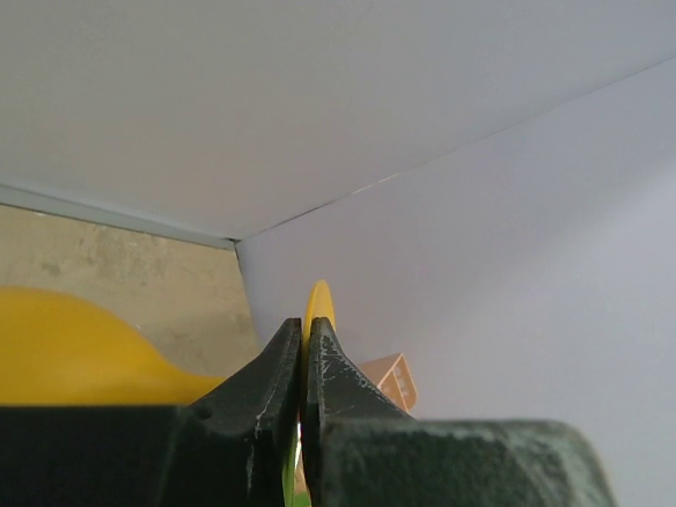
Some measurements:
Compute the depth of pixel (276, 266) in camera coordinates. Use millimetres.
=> The depth of pixel (276, 266) is 925 mm.
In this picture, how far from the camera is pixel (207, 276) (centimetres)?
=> The distance between the lens and pixel (207, 276) is 79.7 cm.
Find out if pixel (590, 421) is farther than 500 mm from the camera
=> Yes
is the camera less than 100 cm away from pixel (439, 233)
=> Yes
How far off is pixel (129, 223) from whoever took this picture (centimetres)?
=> Relative to the camera, pixel (129, 223) sits at a depth of 65.8 cm.
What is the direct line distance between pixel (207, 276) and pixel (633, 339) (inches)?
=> Pixel (207, 276) and pixel (633, 339) are 27.7 in apart.
